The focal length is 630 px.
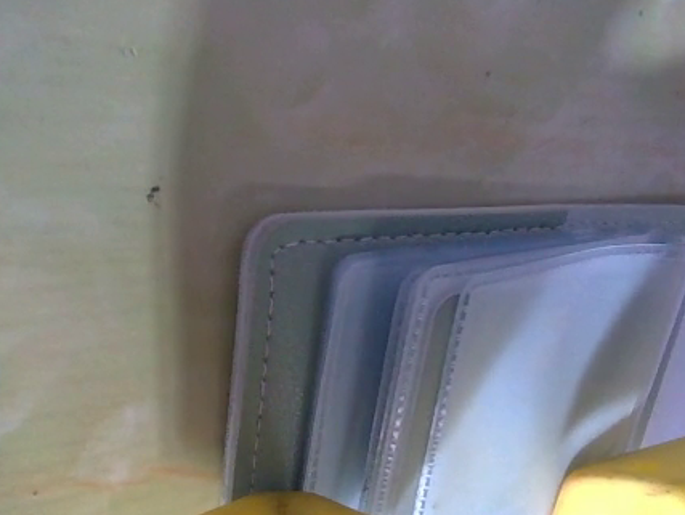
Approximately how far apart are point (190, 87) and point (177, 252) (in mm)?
19

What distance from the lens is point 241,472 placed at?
88 mm

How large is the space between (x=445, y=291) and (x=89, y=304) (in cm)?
4.8

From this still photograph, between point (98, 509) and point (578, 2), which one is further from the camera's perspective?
point (578, 2)

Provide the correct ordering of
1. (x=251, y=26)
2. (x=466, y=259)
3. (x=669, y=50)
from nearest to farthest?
1. (x=251, y=26)
2. (x=466, y=259)
3. (x=669, y=50)

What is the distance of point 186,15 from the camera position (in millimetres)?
68

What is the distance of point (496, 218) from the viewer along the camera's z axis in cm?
10.3

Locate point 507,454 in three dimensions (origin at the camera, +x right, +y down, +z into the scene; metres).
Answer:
(0.028, 0.034, 0.111)

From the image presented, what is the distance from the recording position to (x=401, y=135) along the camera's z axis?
0.088 metres

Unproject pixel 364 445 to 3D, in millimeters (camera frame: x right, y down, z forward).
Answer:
(3, 29, 96)

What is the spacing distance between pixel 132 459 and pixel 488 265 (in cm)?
5.7

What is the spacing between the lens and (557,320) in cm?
10.7

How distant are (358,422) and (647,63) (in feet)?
0.253

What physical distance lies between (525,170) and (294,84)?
0.045 m

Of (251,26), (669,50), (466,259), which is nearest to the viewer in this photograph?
(251,26)

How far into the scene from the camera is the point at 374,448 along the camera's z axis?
9.5 cm

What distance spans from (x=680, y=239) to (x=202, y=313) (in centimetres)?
9.8

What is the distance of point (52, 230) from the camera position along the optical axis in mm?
66

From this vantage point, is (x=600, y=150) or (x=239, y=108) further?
(x=600, y=150)

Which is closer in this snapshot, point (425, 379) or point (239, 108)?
point (239, 108)

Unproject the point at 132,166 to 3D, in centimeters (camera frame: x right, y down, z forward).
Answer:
(-2.4, -1.0, 6.9)

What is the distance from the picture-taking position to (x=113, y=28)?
6.4 cm

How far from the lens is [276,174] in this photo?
7.9cm
